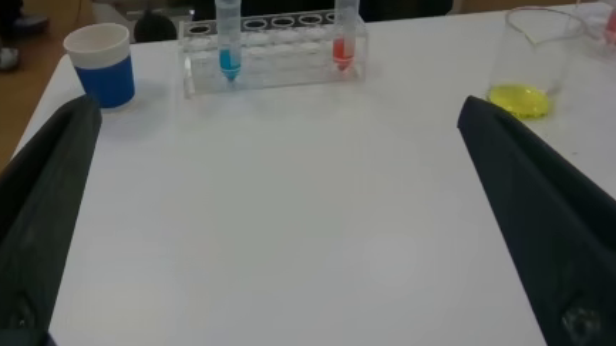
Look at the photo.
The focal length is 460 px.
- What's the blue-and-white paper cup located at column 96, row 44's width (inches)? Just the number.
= 2.6
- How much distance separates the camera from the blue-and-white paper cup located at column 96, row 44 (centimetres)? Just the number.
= 57.2
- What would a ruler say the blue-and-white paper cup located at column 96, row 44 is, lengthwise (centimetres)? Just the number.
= 10.6
